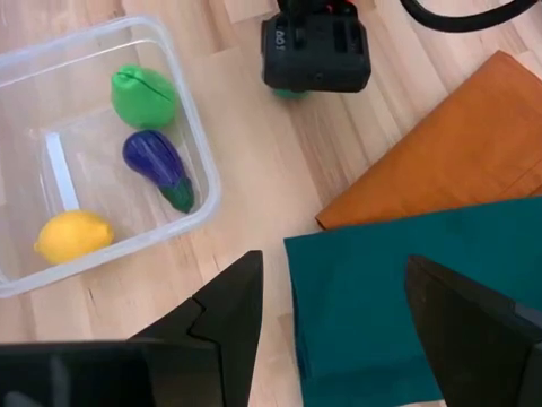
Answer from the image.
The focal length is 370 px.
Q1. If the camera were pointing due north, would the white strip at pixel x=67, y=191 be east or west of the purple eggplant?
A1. West.

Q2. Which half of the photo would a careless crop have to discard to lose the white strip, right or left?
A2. Left.

